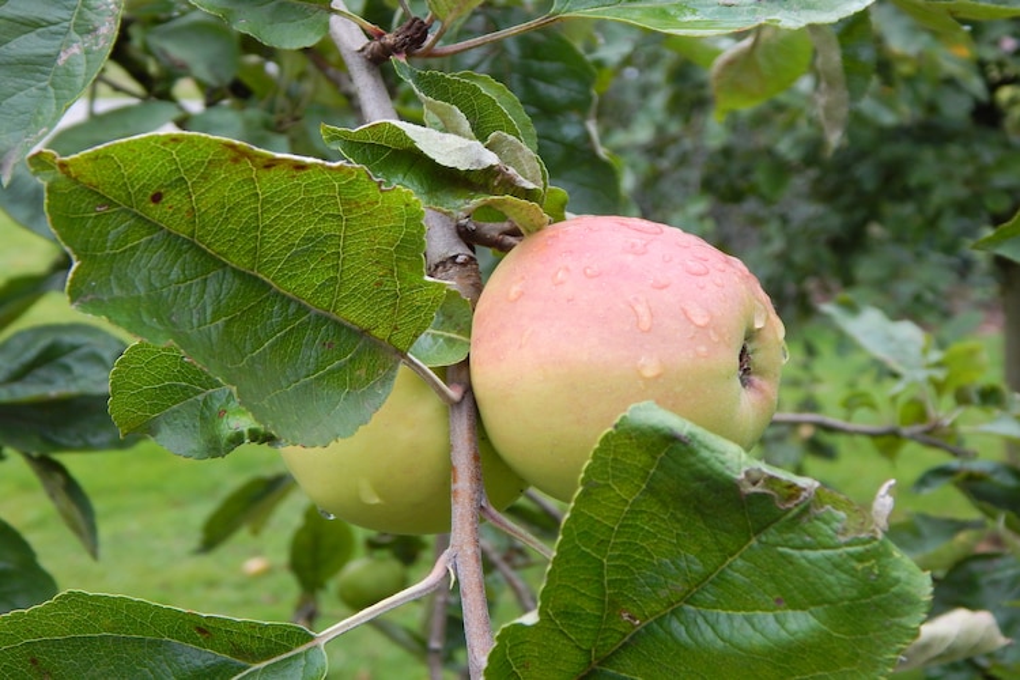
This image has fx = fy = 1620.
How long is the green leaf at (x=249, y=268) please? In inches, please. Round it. Around 3 in.
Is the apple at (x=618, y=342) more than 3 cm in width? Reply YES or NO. YES.
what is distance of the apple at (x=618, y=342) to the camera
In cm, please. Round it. Around 35 cm.
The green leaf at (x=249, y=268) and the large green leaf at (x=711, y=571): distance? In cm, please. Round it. Around 11 cm.
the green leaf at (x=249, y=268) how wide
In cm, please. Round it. Around 6 cm.
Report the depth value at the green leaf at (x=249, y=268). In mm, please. Around 339 mm.
